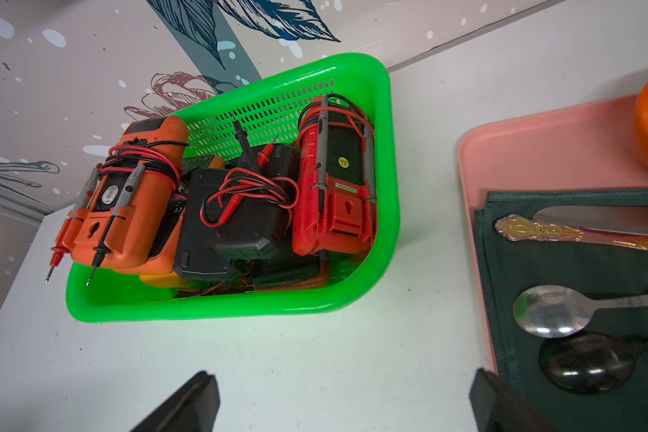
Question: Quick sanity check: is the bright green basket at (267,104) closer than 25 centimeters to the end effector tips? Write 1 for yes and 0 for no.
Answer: 0

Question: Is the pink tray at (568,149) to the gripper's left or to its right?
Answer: Right!

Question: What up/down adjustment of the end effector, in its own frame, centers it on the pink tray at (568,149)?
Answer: The gripper's vertical error to the pink tray at (568,149), expressed in its own frame, is 1.4 inches up.

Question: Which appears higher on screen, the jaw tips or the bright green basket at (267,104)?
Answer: The bright green basket at (267,104) is higher in the image.

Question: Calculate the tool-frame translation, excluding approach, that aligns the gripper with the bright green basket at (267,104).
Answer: Move the gripper 3.9 inches left and 2.7 inches up.

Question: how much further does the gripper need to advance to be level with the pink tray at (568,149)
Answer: The pink tray at (568,149): 8.5 inches.

